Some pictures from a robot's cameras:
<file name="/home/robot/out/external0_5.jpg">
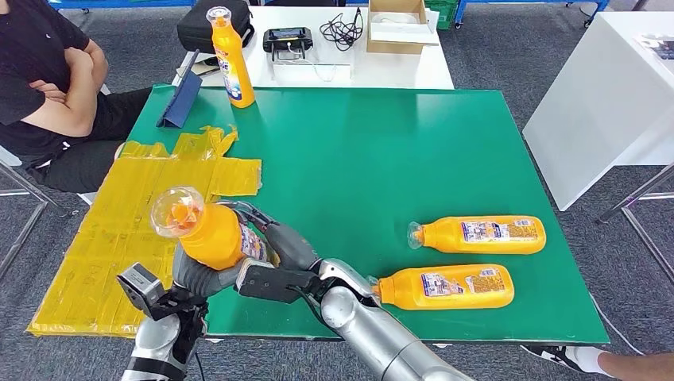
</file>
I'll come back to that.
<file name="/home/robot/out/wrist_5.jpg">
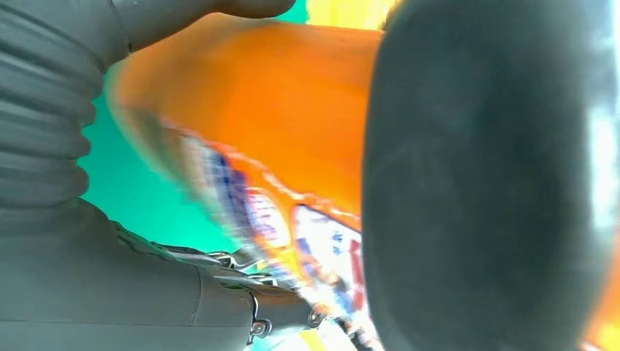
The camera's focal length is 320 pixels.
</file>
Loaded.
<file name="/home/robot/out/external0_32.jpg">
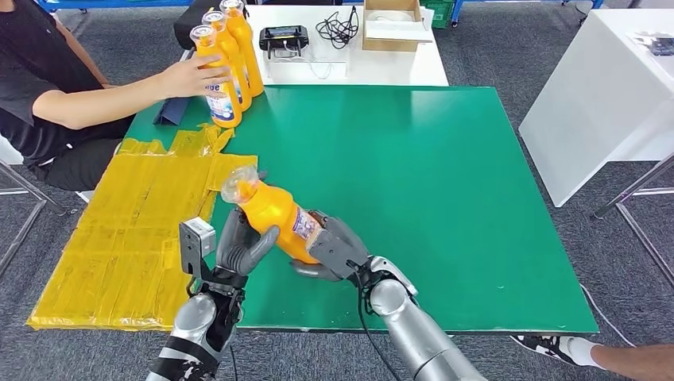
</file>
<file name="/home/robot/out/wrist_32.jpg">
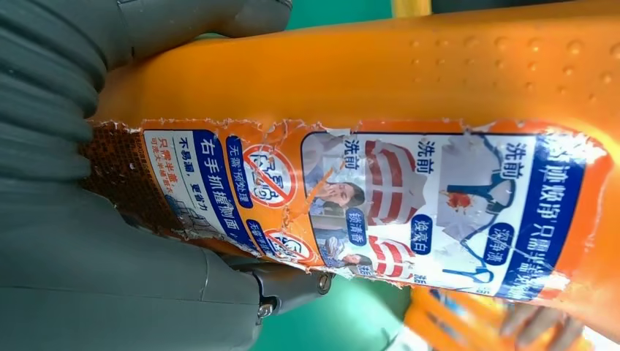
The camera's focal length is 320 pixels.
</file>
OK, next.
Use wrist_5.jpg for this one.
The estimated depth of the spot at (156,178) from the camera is 31.1 centimetres.
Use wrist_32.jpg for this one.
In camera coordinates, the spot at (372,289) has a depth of 51.8 centimetres.
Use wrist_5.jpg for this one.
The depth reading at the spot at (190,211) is 35.4 centimetres.
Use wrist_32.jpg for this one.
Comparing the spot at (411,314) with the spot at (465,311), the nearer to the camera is the spot at (465,311).
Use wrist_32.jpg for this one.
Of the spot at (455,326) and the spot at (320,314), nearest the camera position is the spot at (320,314).
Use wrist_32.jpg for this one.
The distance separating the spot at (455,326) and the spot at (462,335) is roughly 1.6 centimetres.
